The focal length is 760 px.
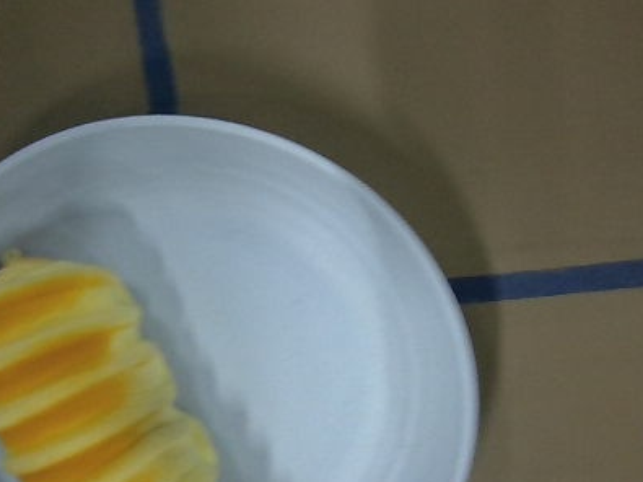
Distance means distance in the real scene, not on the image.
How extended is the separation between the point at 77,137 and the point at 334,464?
0.488ft

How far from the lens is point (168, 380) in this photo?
0.859 ft

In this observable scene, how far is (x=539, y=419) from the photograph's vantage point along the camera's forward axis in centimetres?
27.4

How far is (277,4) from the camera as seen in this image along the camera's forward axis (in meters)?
0.245

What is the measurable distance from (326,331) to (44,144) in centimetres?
11.3

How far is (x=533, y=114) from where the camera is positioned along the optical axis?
24.9 cm

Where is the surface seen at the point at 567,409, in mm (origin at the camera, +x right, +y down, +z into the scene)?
(88, 60, 272)

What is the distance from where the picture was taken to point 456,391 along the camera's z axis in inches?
9.84

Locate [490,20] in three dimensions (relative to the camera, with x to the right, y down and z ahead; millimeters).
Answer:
(53, -69, 243)

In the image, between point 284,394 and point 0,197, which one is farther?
point 284,394

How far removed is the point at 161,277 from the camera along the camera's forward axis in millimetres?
267

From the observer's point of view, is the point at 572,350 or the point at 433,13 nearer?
the point at 433,13

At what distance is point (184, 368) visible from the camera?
27.5 centimetres

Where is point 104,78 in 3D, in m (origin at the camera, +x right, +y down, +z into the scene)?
(-0.073, -0.054, 0.254)

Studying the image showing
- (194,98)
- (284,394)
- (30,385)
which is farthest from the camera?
(284,394)

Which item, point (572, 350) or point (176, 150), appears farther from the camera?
point (572, 350)

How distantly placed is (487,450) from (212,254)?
12.4cm

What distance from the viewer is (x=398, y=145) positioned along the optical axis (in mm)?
254

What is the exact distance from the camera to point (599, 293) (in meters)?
0.262

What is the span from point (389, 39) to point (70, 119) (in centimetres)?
11.1

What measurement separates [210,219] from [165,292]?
3.2cm

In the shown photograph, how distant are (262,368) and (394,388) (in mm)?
48

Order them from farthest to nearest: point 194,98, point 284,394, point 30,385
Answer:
point 284,394 → point 194,98 → point 30,385
